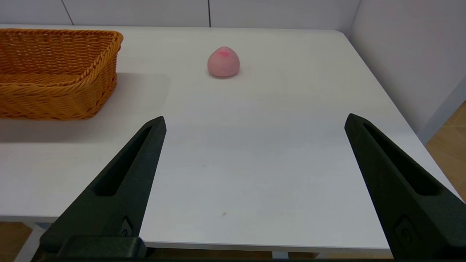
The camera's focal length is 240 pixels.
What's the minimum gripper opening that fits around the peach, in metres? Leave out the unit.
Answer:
0.063
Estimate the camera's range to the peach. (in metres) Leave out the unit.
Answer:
0.455
